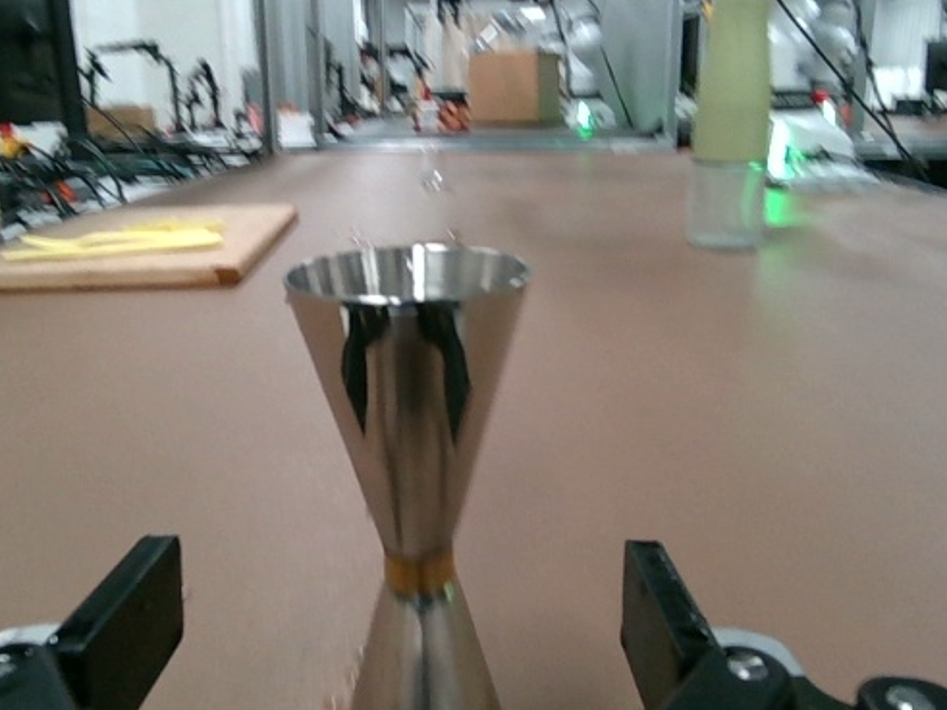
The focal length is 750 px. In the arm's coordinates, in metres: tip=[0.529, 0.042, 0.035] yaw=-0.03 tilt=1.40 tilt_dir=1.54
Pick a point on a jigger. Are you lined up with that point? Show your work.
Jigger: at (407, 359)
Going straight down, the gripper lands at: (407, 582)
Offset right in the image ≈ 0.004 m
Offset up in the image ≈ -0.016 m (as if seen from straight overhead; perspective puts the point's pixel above the landing spot)
Image right, in the arm's axes = (cos(yaw), sin(yaw)) = (cos(-0.03), sin(-0.03)) = (1.000, -0.030)
Image up, in the arm's axes = (-sin(yaw), cos(yaw)) = (0.030, 1.000)
Move = offset right × image right + offset up × image up = 0.004 × (1.000, -0.030) + (-0.016) × (0.030, 1.000) = (0.004, -0.016) m
Goal = tip + move = (0.529, 0.042) + (0.004, -0.016) = (0.533, 0.026) m
Length of the move = √(0.004² + (-0.016)²) = 0.016 m
Lined up (within 0.02 m)? 0.016 < 0.02, so yes
